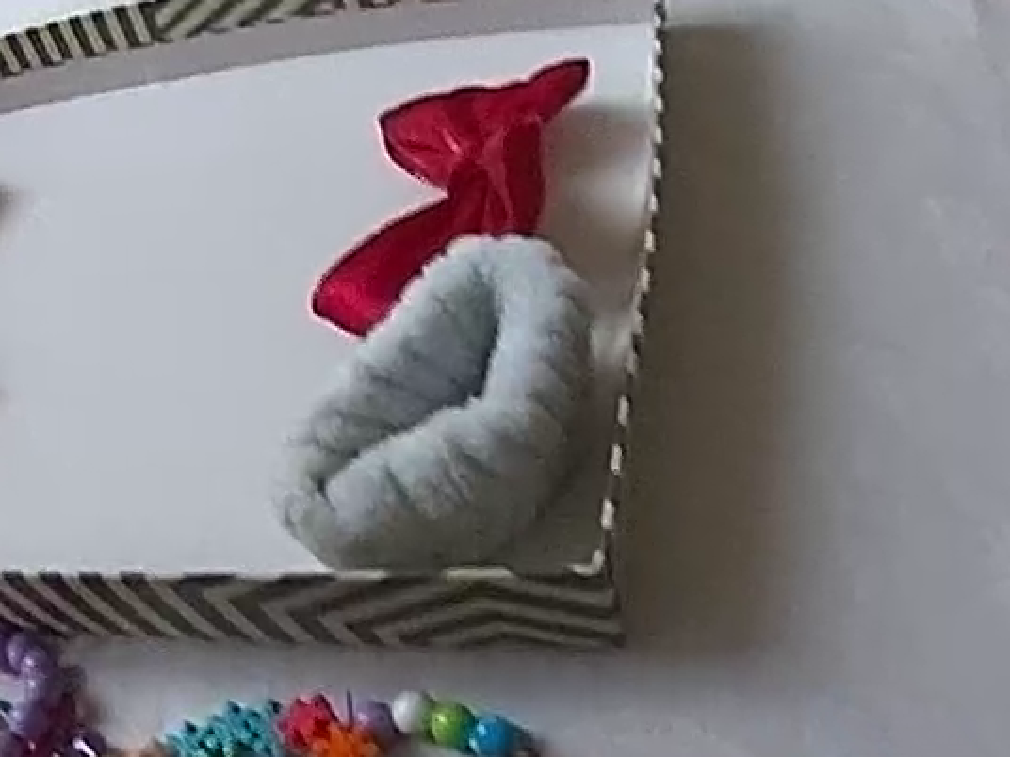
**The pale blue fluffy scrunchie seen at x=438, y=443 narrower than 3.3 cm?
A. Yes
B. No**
B. No

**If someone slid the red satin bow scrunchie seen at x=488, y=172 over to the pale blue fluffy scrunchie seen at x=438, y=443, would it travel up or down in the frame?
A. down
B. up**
A. down

